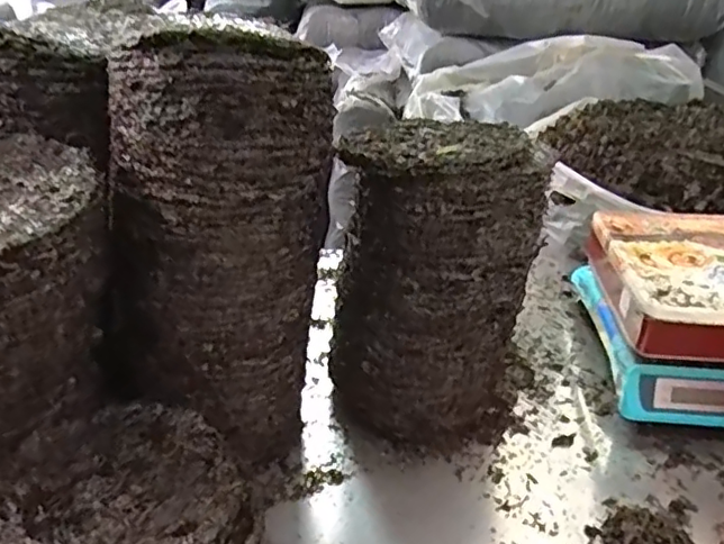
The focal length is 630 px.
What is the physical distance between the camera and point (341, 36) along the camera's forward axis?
2263mm

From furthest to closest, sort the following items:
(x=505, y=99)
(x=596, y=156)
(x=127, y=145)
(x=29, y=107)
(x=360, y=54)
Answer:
(x=360, y=54), (x=505, y=99), (x=596, y=156), (x=29, y=107), (x=127, y=145)

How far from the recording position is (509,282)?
25.90 inches

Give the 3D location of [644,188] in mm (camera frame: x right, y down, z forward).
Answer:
(490, -145, 1098)

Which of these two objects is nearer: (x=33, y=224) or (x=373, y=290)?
(x=33, y=224)

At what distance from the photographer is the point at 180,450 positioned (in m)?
0.529

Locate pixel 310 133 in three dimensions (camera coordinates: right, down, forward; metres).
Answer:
(-0.045, -0.123, 0.561)

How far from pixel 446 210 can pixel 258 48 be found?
22.5 cm

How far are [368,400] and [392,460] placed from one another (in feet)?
0.225

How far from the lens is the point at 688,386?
2.307 ft

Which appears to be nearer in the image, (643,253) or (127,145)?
(127,145)

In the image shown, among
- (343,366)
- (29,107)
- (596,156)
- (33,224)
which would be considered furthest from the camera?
(596,156)

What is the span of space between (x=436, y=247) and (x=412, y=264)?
0.031 meters

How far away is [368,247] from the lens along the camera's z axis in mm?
660

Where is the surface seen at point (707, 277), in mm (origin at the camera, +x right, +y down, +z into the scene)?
(392, 6, 719)

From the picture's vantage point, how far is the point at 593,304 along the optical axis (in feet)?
2.900

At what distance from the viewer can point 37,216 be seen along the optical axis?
0.462 meters

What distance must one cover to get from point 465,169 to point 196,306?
0.915 feet

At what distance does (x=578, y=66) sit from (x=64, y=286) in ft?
4.072

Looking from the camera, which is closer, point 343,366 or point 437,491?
point 437,491

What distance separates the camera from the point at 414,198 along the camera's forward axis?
606mm

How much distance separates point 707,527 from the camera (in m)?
0.614

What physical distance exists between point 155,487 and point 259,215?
0.778 feet
